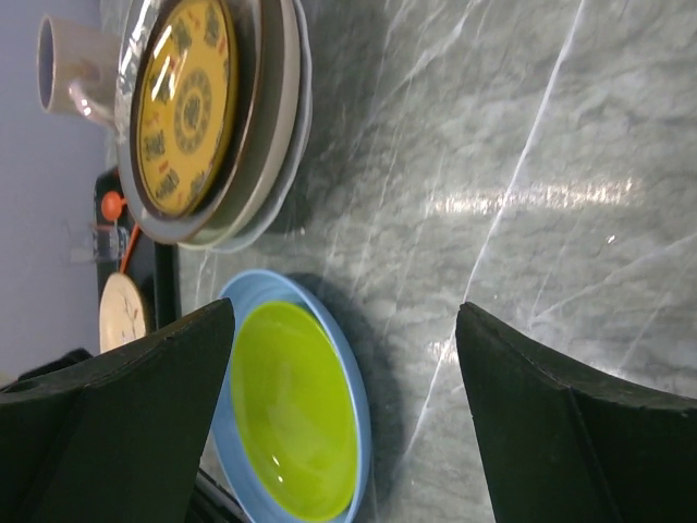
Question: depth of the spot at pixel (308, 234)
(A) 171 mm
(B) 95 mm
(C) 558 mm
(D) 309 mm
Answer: D

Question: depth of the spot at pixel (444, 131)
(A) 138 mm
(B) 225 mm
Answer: B

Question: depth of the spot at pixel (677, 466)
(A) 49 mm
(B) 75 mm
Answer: A

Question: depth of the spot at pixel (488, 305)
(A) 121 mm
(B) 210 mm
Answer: B

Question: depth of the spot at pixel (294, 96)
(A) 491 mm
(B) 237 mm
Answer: B

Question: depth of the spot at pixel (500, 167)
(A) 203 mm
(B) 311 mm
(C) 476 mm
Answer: A

